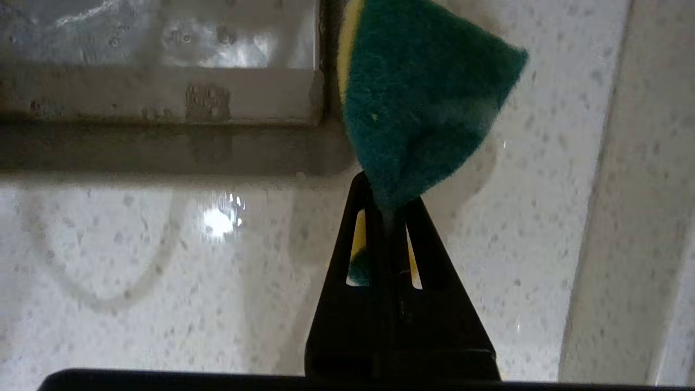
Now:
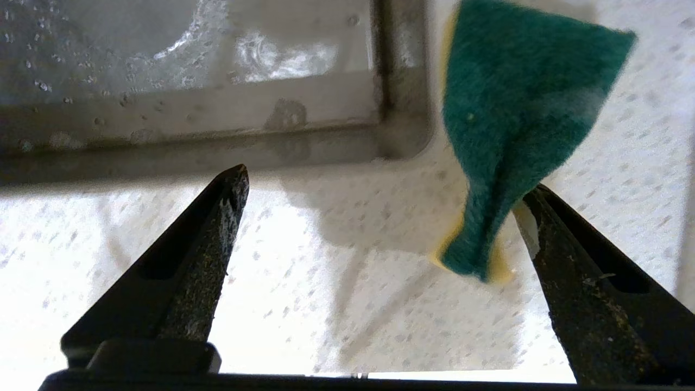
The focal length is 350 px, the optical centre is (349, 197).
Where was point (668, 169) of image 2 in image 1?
[570, 207]
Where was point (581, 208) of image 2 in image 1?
[494, 239]
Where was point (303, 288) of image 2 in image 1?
[210, 306]
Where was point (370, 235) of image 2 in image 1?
[285, 254]
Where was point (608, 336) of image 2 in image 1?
on the gripper
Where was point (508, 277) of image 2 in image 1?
hidden
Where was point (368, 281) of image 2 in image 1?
[281, 301]
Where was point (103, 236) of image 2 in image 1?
out of view
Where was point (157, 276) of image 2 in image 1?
on the gripper
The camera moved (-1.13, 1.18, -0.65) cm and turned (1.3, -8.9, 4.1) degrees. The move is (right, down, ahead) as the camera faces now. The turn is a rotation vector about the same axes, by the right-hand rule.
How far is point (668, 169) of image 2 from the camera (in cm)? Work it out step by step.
Match in image 1: (570, 207)
Lens distortion: small
Without the rotation = (570, 207) rotated by (-1.3, 8.9, -4.1) degrees = (656, 197)
Disparity in y = 197 - 169 = 28 px
Pixels from centre = 197 - 197 = 0 px
Depth = (focal length * move down - pixels from centre * move ahead) / disparity = (350 * 1.18 - 0 * (-0.65)) / 28 = (413 - 0) / 28 = 413 / 28 = 14.8 cm
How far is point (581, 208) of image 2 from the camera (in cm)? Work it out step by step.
Match in image 1: (494, 239)
Lens distortion: small
Without the rotation = (494, 239) rotated by (-1.3, 8.9, -4.1) degrees = (566, 237)
Disparity in y = 237 - 208 = 29 px
Pixels from centre = 237 - 197 = 40 px
Depth = (focal length * move down - pixels from centre * move ahead) / disparity = (350 * 1.18 - 40 * (-0.65)) / 29 = (413 - (-26)) / 29 = 439 / 29 = 15.1 cm
